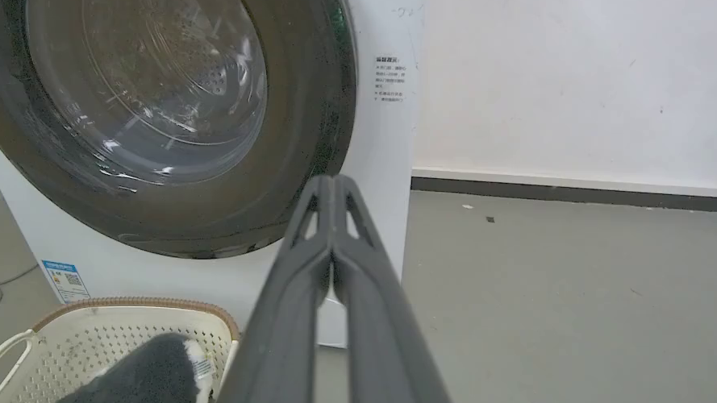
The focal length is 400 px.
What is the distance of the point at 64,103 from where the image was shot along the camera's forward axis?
0.47 m

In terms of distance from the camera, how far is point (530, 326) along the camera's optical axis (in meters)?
0.75

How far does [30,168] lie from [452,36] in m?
0.80

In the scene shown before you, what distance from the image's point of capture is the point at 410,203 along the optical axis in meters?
1.05

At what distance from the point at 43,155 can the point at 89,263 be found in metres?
0.22

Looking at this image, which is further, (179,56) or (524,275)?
(524,275)

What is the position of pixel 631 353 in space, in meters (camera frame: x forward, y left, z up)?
(0.701, -0.448, -0.250)

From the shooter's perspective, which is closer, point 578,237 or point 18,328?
point 18,328

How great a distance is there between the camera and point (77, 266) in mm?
633

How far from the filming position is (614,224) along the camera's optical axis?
0.98 m

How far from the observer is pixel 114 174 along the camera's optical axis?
499 mm

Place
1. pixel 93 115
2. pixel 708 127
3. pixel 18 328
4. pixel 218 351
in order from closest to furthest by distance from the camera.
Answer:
pixel 93 115 → pixel 218 351 → pixel 18 328 → pixel 708 127

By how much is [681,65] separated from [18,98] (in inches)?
46.07

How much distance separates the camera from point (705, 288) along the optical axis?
81.7 cm

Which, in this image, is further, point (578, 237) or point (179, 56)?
point (578, 237)

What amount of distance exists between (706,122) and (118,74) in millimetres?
1157

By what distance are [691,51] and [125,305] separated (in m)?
1.15

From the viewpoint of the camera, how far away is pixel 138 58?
46.3 cm

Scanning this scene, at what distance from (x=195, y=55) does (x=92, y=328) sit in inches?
17.35

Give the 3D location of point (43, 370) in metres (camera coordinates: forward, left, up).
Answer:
(0.530, 0.439, -0.239)

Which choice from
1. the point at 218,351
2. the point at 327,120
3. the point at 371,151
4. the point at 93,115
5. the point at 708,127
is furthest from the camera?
the point at 708,127

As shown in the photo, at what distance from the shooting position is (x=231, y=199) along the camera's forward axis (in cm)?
47.6

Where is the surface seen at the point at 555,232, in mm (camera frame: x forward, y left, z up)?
(958, -451, -69)
